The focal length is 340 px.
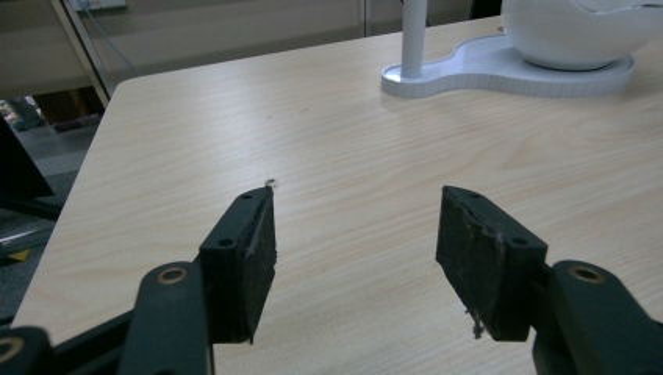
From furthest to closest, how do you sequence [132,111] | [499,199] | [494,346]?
[132,111]
[499,199]
[494,346]

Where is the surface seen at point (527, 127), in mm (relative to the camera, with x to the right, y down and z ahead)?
(164, -51, 282)

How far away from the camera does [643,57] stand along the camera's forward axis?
41.6 centimetres

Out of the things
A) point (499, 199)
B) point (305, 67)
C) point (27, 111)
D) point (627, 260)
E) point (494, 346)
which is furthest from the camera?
point (27, 111)

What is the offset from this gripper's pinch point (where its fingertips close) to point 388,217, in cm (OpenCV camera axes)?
(2.4, 1.0, 8.6)

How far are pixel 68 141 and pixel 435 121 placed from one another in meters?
2.024

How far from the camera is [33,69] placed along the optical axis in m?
1.301

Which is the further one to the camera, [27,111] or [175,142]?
[27,111]

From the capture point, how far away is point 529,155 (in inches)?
9.75

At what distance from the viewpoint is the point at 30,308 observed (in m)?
0.159

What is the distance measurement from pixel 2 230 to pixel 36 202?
0.209 meters

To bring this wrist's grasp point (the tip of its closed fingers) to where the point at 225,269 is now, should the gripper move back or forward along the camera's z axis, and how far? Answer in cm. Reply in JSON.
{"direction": "back", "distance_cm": 4.4}

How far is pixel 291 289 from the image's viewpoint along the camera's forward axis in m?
0.162

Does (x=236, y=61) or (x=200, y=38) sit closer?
(x=236, y=61)

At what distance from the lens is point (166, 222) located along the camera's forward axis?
0.667ft

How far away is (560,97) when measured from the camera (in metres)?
0.318

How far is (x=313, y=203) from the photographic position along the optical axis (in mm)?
211

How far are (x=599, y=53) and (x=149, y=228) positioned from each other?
14.72 inches

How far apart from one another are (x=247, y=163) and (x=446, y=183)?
0.141 metres

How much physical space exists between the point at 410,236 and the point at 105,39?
157.2cm

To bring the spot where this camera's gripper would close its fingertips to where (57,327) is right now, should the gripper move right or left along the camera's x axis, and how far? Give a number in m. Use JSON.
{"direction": "left", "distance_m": 0.132}

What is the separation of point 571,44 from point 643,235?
7.30 inches

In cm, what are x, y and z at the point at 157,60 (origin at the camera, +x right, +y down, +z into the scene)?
(-72.7, -53.2, 140.4)

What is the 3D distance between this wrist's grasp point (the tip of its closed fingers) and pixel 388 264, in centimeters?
6.9

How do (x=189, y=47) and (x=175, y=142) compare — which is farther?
(x=189, y=47)

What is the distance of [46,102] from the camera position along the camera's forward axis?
1.758 metres

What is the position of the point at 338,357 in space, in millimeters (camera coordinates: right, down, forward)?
(3, 68, 137)
